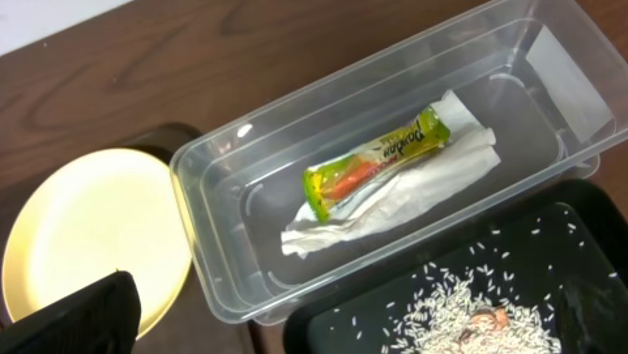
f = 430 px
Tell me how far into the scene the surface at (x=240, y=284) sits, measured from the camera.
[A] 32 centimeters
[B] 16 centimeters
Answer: [A] 32 centimeters
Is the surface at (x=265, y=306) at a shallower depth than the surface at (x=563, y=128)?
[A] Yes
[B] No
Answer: [A] Yes
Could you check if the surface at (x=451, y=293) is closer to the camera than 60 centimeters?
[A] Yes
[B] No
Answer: [A] Yes
